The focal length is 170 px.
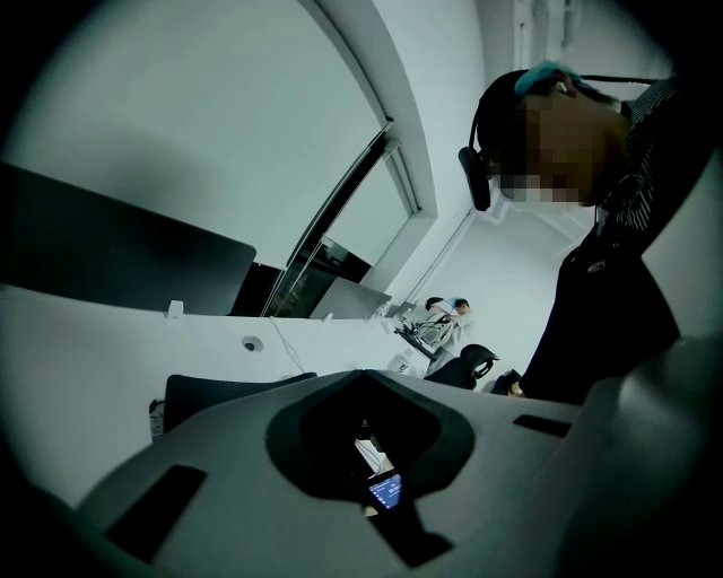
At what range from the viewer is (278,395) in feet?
0.223

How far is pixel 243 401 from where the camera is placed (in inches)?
2.35

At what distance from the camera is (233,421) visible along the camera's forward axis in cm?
4.7
